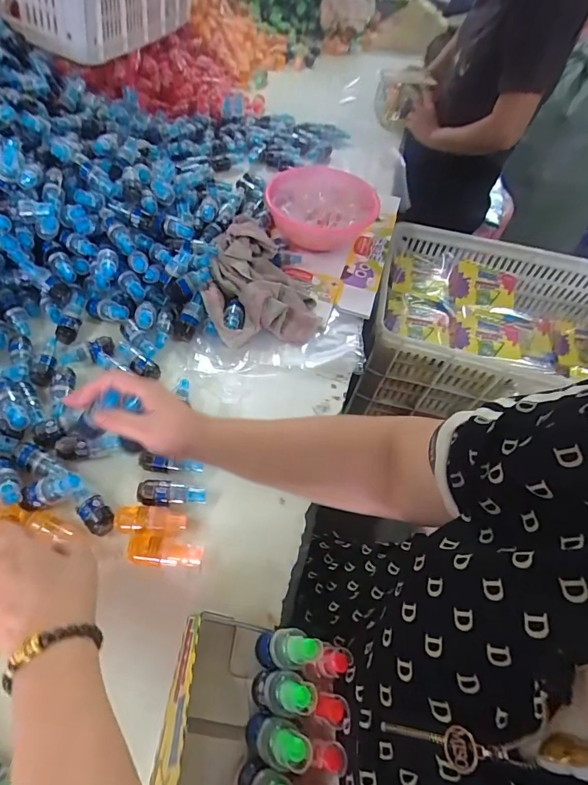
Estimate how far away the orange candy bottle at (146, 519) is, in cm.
46.5
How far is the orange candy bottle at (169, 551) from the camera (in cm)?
44.9
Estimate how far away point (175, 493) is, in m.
0.471
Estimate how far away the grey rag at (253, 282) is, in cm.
68.9
